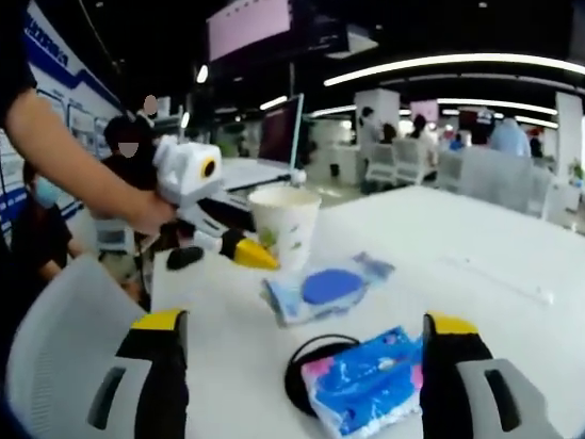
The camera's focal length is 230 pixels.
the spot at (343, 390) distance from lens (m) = 0.16
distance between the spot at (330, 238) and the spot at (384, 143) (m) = 2.62
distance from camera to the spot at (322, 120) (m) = 4.83
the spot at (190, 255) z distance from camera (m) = 0.50
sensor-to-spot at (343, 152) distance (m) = 4.44
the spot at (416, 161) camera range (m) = 2.28
